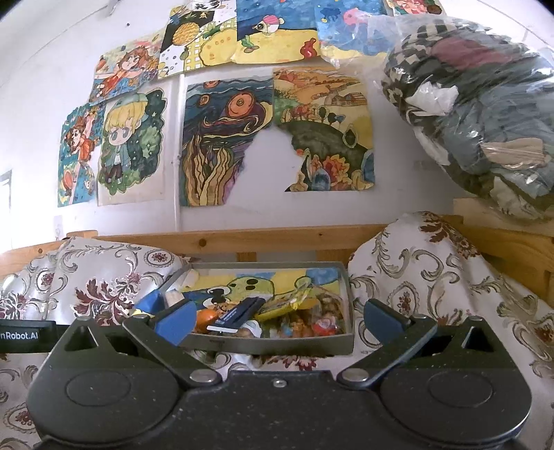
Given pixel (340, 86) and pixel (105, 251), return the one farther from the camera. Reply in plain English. Farther: pixel (340, 86)
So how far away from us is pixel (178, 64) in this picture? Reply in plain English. About 0.619 meters from the camera.
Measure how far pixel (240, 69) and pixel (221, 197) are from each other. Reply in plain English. About 0.386 meters apart.
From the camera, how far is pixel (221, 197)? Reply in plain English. 0.673 meters from the camera.
